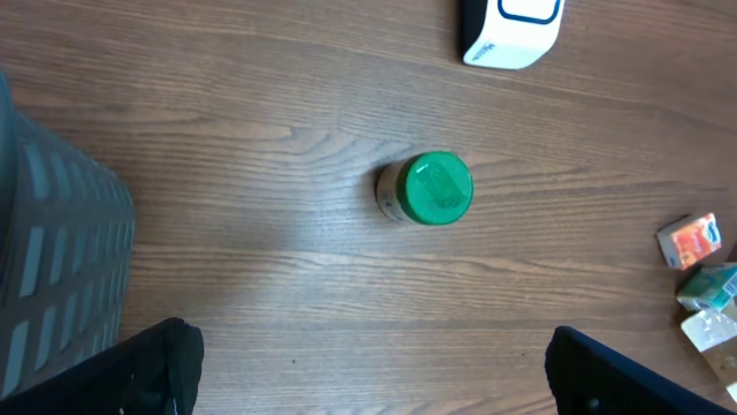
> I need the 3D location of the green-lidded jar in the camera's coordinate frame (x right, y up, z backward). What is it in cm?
(4.9, 2.2, -32.1)
